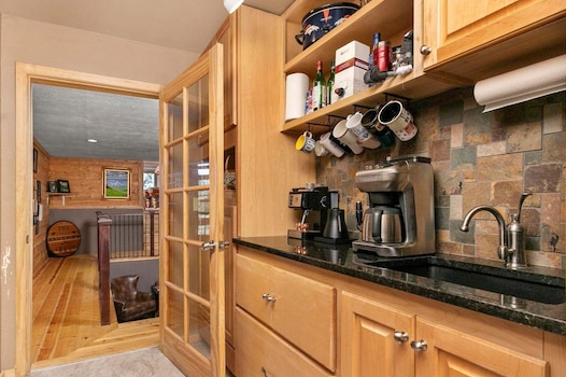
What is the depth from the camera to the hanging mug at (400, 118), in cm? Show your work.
Opposite edges: (383, 105), (416, 135)
Actual span parallel to the image plane ≈ 19.6 cm
Span in the image = √((416 − 383)² + (135 − 105)²) = 45 px
Focal length ≈ 300 px
Depth = focal length × actual span / span in the image = 300 × 19.6 / 45 = 130.7 cm
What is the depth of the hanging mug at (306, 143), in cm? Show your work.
Opposite edges: (306, 130), (306, 152)
Actual span parallel to the image plane ≈ 13.3 cm
Span in the image = 152 − 130 = 22 px
Depth = focal length × actual span / span in the image = 300 × 13.3 / 22 = 181.4 cm
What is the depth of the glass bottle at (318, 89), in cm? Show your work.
Opposite edges: (320, 60), (316, 110)
Actual span parallel to the image plane ≈ 27.3 cm
Span in the image = √((320 − 316)² + (110 − 60)²) = 50 px
Depth = focal length × actual span / span in the image = 300 × 27.3 / 50 = 163.8 cm
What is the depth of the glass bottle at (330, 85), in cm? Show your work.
Opposite edges: (331, 62), (329, 104)
Actual span parallel to the image plane ≈ 22.8 cm
Span in the image = √((331 − 329)² + (104 − 62)²) = 42 px
Depth = focal length × actual span / span in the image = 300 × 22.8 / 42 = 162.9 cm
